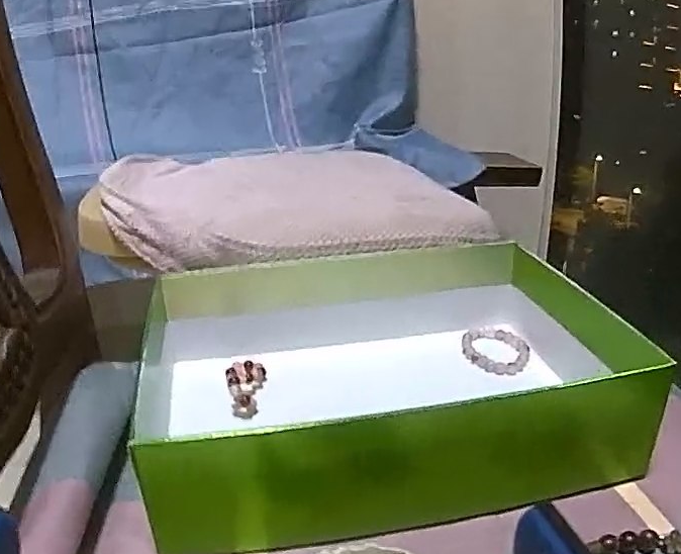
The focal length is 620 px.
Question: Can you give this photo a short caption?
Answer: Beaded jewelry in an open green box

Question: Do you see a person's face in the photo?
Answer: No, there is no face in view.

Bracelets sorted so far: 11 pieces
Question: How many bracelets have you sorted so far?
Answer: I have sorted 11 pieces so far.

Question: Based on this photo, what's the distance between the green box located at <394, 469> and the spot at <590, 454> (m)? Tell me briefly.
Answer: 0.109m or so.

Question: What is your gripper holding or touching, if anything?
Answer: Nothing that can be seen

